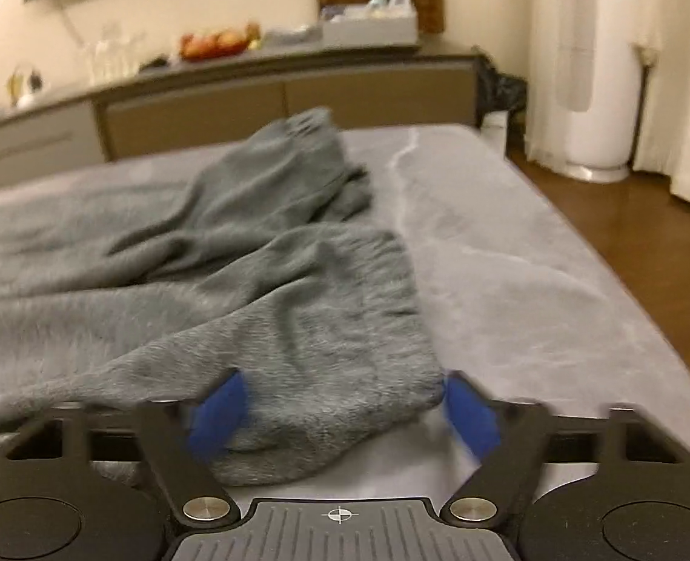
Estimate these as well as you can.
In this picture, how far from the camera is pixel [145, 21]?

Roughly 1183 millimetres

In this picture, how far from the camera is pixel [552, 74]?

Roughly 1104 millimetres

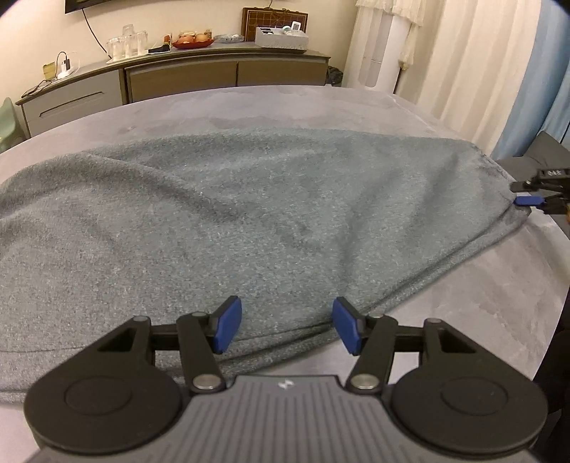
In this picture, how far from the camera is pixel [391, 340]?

Roughly 81 millimetres

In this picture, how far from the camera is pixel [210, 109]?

Roughly 404 millimetres

